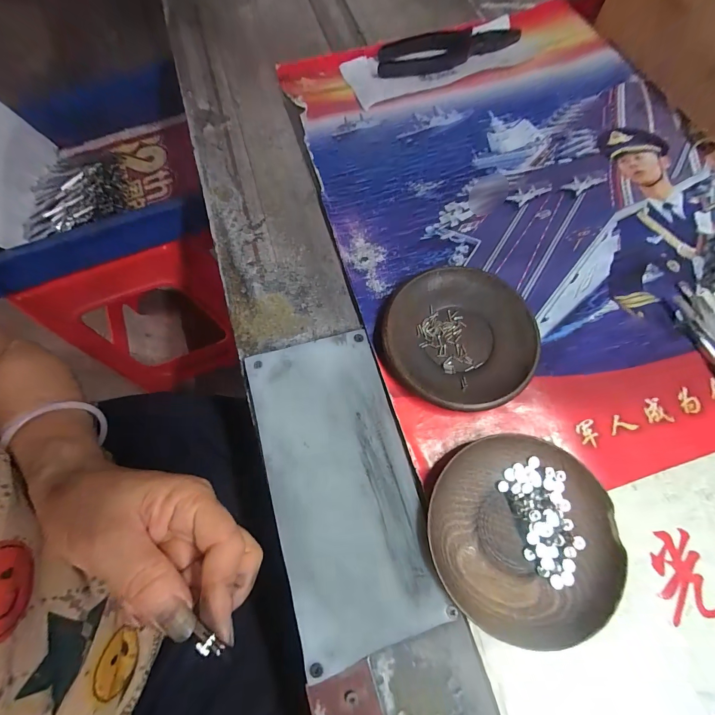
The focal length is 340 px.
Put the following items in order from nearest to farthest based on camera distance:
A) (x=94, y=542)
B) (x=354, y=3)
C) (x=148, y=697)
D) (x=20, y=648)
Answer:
(x=94, y=542) < (x=20, y=648) < (x=148, y=697) < (x=354, y=3)

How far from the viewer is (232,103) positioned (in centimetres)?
36.2

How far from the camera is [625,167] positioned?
324mm

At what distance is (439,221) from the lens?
306 millimetres

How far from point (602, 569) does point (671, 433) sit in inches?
4.45

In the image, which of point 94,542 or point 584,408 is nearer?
point 94,542

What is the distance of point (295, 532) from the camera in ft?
0.701

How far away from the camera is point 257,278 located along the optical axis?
290 millimetres

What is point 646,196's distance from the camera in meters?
0.315

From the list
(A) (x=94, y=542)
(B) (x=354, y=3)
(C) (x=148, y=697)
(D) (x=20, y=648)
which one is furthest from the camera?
(B) (x=354, y=3)

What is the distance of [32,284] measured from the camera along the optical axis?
1.582 ft

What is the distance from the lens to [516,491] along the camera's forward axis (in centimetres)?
22.3

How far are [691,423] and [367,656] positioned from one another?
0.890ft

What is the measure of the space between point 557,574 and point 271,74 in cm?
52.2

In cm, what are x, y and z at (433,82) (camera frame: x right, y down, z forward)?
(8.1, -29.5, 36.4)

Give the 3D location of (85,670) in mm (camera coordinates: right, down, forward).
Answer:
(-181, 208, 226)

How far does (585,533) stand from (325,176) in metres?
0.348

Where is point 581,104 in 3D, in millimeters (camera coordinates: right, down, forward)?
(231, -261, 350)

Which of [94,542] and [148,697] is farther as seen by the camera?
[148,697]

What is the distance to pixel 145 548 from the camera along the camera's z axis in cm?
17.1

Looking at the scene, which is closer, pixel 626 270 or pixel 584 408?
pixel 584 408

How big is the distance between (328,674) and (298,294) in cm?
25.2

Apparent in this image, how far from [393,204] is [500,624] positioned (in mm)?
321
